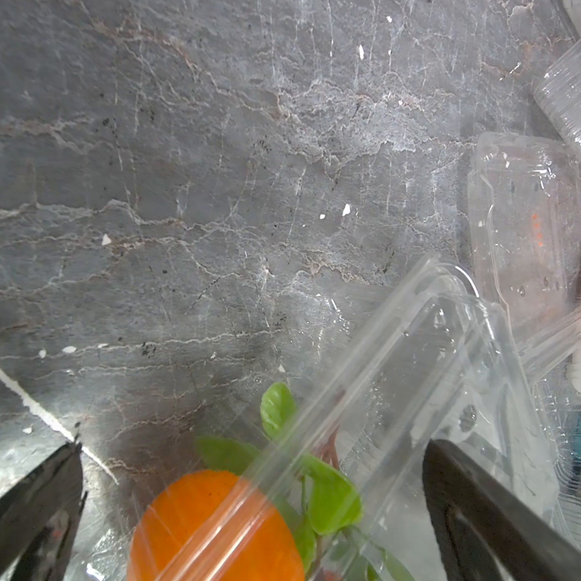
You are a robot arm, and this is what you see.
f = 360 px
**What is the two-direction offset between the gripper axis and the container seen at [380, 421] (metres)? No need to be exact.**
It's 0.07 m to the right and 0.08 m down.

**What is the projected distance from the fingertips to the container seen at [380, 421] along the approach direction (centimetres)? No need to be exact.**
9 cm forward.

